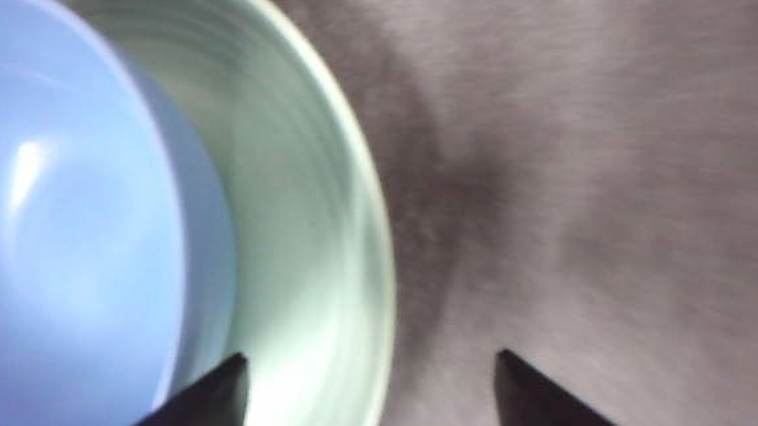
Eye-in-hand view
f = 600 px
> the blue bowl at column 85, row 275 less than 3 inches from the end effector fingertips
No.
